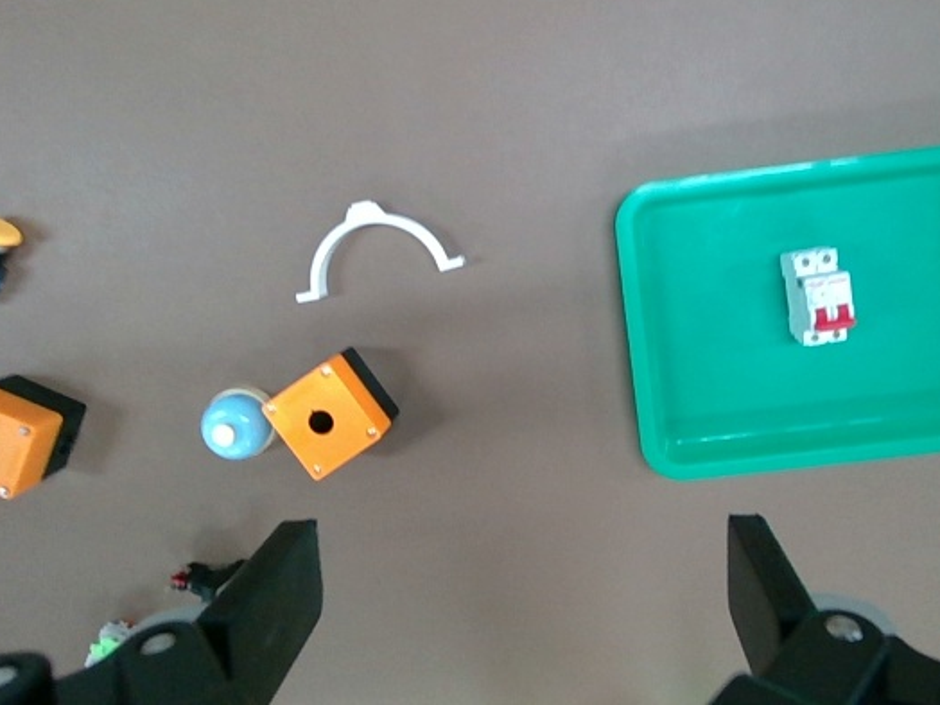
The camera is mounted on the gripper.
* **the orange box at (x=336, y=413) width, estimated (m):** 0.09
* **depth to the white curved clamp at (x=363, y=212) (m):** 0.60
